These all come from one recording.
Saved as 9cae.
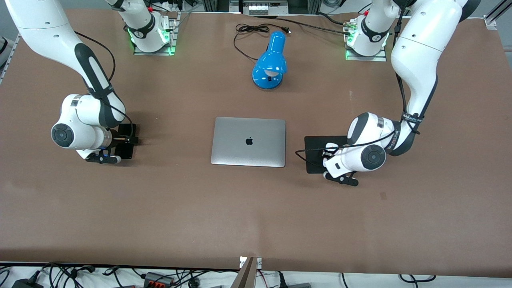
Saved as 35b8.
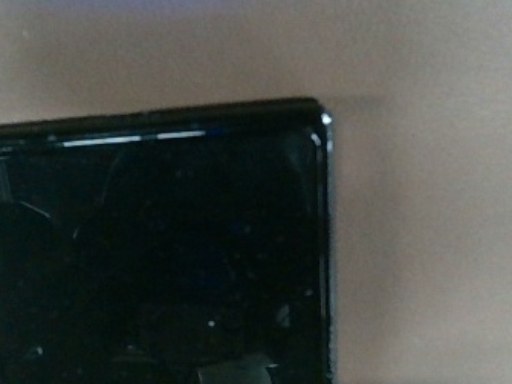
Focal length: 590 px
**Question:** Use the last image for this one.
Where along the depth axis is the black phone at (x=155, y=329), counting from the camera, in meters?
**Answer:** 0.115 metres

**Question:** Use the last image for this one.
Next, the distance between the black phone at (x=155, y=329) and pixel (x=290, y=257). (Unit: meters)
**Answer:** 0.031 metres

